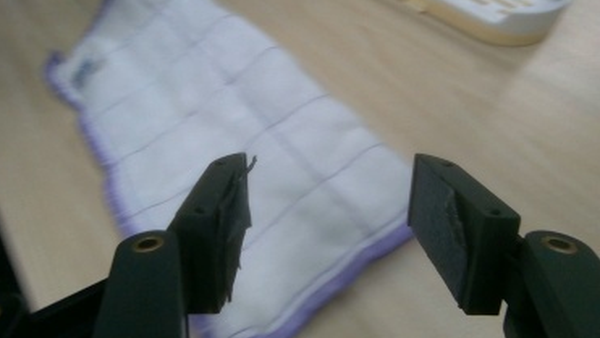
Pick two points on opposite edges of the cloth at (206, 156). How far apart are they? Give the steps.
Real size ≈ 13.2 cm
Edge pixels: (121, 227), (304, 75)
Size in pixels = √((304 − 121)² + (227 − 75)²) = 238 px
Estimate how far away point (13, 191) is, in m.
0.208
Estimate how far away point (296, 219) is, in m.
0.171
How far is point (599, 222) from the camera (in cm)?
16.6
